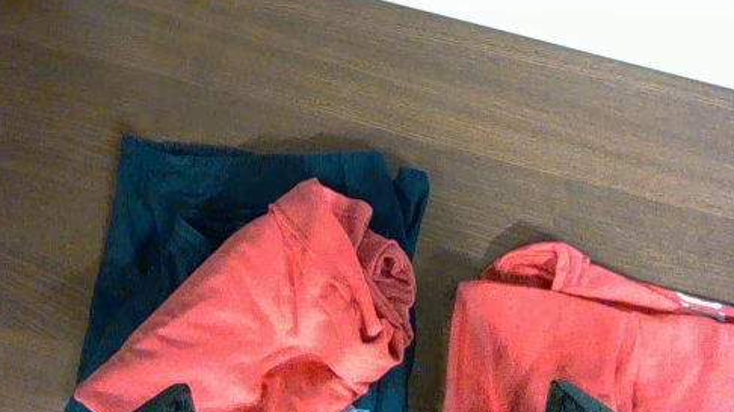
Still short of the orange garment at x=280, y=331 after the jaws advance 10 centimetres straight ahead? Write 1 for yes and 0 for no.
1
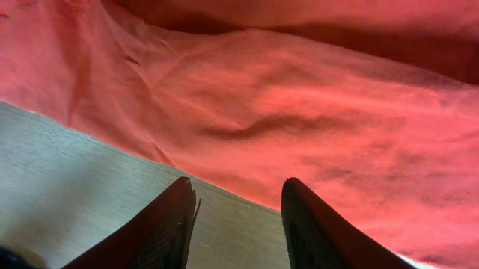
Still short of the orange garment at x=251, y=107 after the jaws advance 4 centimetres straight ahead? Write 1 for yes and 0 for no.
1
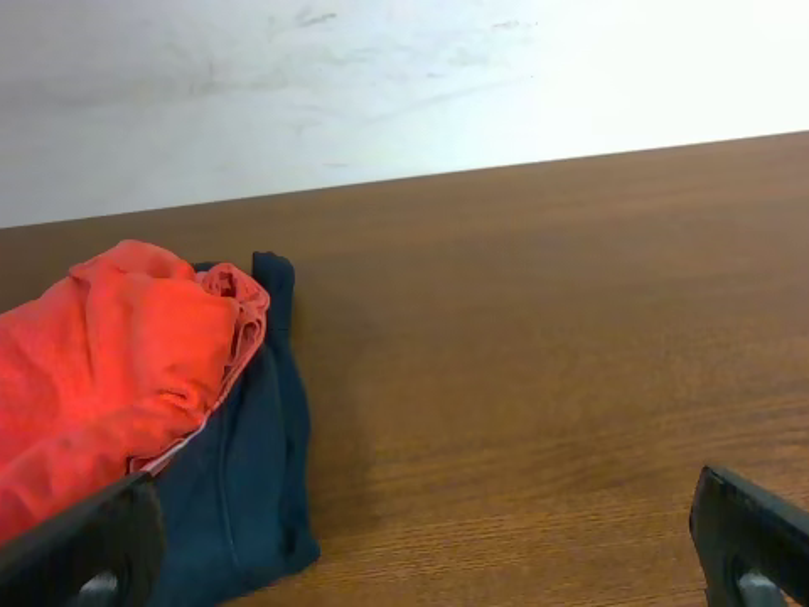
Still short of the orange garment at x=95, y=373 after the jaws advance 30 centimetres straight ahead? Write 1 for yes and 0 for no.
0
